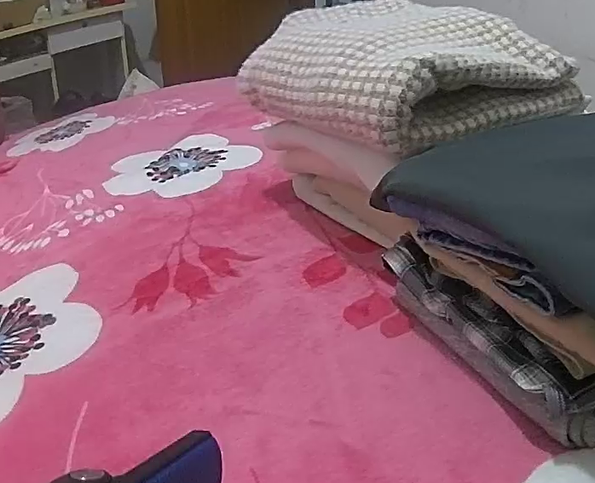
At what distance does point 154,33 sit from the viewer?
2446 mm

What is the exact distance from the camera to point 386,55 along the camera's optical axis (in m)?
0.51

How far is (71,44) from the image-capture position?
2176mm

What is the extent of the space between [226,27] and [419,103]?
2.31 m

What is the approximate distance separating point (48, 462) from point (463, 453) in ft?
0.89

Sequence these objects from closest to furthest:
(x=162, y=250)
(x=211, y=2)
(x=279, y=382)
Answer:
(x=279, y=382), (x=162, y=250), (x=211, y=2)

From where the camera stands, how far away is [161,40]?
239.5 centimetres

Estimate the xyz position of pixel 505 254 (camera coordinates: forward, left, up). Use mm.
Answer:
(351, -119, -7)

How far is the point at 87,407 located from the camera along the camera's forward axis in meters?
0.44

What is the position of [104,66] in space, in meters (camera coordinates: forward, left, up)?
(2.267, 0.749, 0.660)

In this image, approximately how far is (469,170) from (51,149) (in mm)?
909

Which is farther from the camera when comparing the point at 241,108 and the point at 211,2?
the point at 211,2

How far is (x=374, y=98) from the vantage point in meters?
0.48

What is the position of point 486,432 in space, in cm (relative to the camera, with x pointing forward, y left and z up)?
(36.7, -11.5, -11.9)

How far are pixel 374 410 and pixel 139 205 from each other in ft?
1.59

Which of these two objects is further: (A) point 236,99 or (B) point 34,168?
(A) point 236,99

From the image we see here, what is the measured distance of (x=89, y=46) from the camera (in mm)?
2237

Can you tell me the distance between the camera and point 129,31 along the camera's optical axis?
7.670 ft

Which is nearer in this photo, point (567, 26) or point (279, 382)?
point (279, 382)

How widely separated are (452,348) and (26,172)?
2.643 ft

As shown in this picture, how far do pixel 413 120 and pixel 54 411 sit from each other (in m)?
0.36

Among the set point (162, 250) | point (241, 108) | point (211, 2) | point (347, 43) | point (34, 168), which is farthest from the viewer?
point (211, 2)

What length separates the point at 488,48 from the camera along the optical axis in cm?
54.0
